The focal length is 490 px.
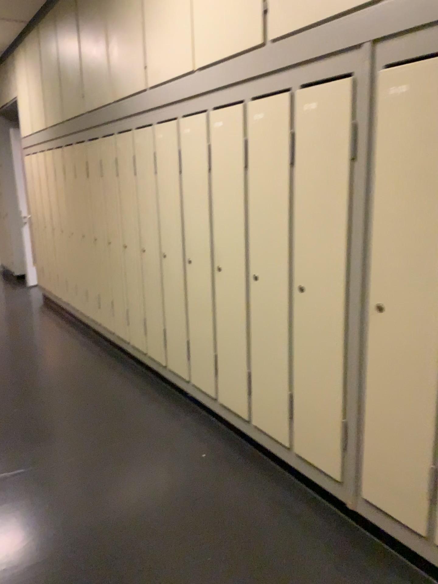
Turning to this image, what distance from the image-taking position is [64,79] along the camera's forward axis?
428 centimetres

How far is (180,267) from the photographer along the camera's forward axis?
296cm

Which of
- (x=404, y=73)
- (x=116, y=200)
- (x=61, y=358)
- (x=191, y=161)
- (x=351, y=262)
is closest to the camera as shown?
(x=404, y=73)

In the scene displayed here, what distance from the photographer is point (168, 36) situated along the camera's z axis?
271 centimetres

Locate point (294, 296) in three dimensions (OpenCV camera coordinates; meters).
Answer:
(0.33, 0.05, 2.10)

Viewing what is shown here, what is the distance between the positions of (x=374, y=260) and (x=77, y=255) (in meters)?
3.56

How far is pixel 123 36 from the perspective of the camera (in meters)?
3.22

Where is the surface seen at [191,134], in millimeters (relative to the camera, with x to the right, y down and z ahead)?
(-144, -823, 2645)

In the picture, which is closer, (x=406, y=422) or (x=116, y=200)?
(x=406, y=422)

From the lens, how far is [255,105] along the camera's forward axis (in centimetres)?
215

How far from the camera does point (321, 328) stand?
199 cm

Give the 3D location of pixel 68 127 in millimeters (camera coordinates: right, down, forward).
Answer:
(-1339, -1412, 4340)

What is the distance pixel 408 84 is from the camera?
4.95 feet

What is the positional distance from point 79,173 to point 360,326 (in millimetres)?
3303

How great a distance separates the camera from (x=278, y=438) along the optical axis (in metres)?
2.34

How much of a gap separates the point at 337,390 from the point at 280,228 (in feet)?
2.38

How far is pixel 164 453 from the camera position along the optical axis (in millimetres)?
2568

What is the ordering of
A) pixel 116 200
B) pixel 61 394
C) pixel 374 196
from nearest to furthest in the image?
pixel 374 196 < pixel 61 394 < pixel 116 200

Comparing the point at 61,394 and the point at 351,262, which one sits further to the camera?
the point at 61,394

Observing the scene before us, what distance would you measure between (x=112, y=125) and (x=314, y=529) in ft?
9.62

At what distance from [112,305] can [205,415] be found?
1.50 m

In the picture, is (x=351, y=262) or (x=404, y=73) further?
(x=351, y=262)

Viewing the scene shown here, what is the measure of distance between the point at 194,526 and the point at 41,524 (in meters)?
0.65
